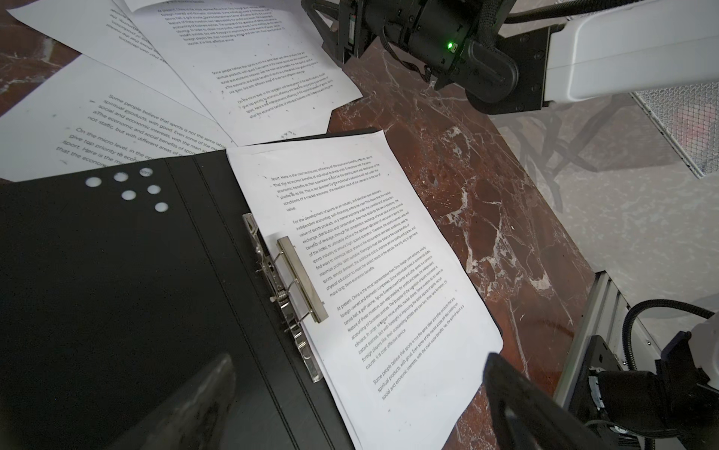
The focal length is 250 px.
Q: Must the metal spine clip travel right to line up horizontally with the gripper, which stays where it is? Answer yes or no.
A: Yes
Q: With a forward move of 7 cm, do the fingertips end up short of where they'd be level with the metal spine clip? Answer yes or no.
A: Yes
